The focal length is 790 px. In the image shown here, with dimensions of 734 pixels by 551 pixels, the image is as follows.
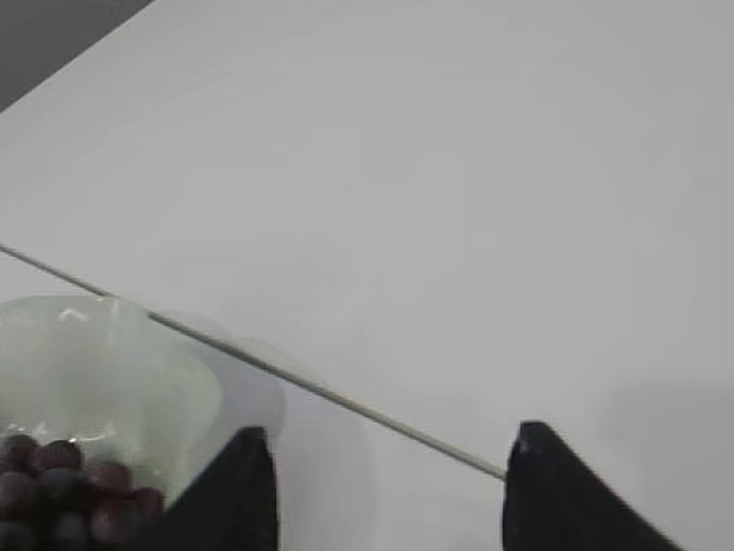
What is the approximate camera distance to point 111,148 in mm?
590

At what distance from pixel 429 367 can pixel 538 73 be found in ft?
0.804

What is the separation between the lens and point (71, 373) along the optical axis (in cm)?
38.4

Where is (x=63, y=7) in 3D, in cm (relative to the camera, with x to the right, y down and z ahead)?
(-41.2, -36.5, 109.7)

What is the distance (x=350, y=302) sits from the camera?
414 mm

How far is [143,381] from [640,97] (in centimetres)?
32.8

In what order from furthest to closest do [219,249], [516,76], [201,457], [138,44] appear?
[138,44] → [516,76] → [219,249] → [201,457]

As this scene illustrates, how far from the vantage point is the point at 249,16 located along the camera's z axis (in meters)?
0.688

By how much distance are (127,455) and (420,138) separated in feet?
0.845

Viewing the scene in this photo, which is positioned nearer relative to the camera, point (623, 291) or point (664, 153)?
point (623, 291)

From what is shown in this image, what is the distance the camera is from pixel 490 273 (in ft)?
1.322

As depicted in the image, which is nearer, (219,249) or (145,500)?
(145,500)

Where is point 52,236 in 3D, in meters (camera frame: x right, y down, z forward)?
(-0.206, -0.025, 0.527)

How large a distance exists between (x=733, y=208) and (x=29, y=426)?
0.365m

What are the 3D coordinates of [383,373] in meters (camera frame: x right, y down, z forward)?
(0.008, 0.047, 0.375)

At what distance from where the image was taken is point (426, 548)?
12.16 inches

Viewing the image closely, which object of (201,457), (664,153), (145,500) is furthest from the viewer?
(664,153)

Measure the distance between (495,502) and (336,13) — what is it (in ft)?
1.515

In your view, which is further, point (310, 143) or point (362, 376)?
point (310, 143)

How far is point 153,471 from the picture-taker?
0.359 m

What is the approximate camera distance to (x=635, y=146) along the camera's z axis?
1.454ft

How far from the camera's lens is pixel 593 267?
387mm

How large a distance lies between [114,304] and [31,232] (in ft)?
0.651
